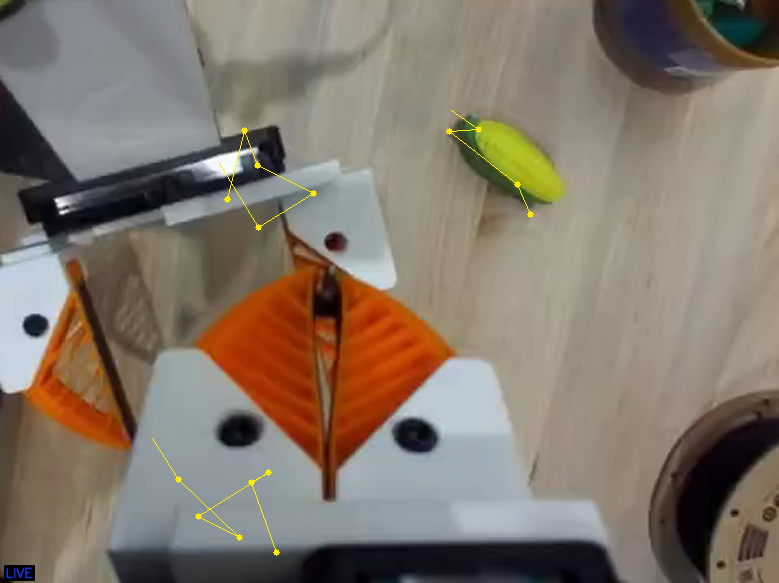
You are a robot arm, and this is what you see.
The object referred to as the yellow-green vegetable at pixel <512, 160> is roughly 9.3 centimeters long.
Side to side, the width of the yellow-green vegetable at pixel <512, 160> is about 4.0 centimeters.
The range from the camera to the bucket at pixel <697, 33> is 36.1 centimeters.
